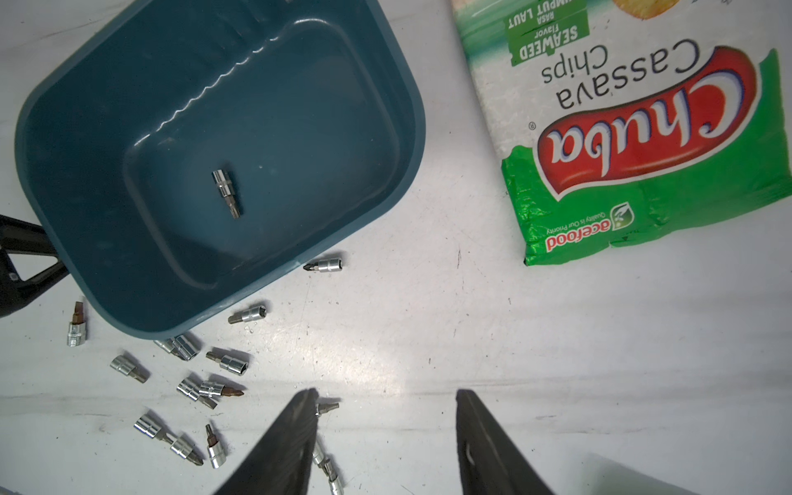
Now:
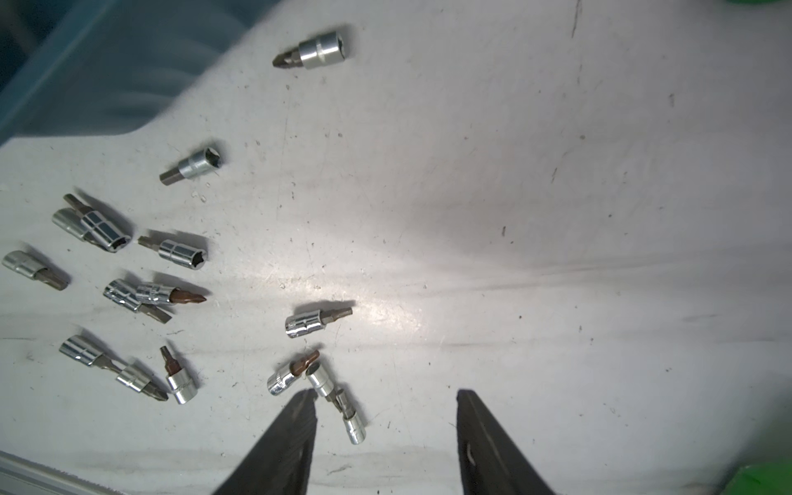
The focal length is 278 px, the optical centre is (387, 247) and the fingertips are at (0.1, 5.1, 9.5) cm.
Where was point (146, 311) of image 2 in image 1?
[202, 401]
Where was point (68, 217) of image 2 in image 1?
[166, 340]
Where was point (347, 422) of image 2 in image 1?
[331, 483]
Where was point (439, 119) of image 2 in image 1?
[392, 299]
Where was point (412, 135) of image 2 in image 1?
[377, 306]
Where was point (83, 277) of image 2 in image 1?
[159, 374]
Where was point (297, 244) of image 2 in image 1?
[307, 361]
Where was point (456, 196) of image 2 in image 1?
[402, 340]
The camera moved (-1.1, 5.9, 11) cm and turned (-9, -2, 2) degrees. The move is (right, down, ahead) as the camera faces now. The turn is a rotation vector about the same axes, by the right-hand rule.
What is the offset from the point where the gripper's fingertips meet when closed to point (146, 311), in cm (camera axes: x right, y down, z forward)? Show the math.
Match in image 1: (202, 401)
Lens distortion: small
With the camera's turn undone = (202, 401) rotated by (9, 2, -2) degrees = (232, 351)
Shift in x = 232 - 146 = 86 px
Pixels from centre = 232 - 387 = -155 px
Depth = (focal length * move right - pixels from centre * move ahead) / shift = (278 * (-1.1) - (-155) * 11) / 86 = (-305.8 - (-1705)) / 86 = 1399.2 / 86 = 16.3 cm
Right of the camera ~ -14.2 cm
Down from the camera ~ 3.5 cm
Offset = (right, down, depth) - fingertips = (-14.2, 3.5, 16.3) - (0.1, 5.1, 9.5) = (-14.3, -1.6, 6.8) cm
Is that point where the fingertips would close? no
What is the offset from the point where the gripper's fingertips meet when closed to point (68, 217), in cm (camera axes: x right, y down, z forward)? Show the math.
Match in image 1: (166, 340)
Lens distortion: small
With the camera's turn undone = (166, 340) rotated by (9, 2, -2) degrees = (192, 299)
Shift in x = 192 - 68 = 124 px
Pixels from centre = 192 - 387 = -195 px
Depth = (focal length * move right - pixels from centre * move ahead) / shift = (278 * (-1.1) - (-195) * 11) / 124 = (-305.8 - (-2145)) / 124 = 1839.2 / 124 = 14.8 cm
Right of the camera ~ -17.1 cm
Down from the camera ~ -1.5 cm
Offset = (right, down, depth) - fingertips = (-17.1, -1.5, 14.8) - (0.1, 5.1, 9.5) = (-17.2, -6.6, 5.3) cm
Is that point where the fingertips would close? no
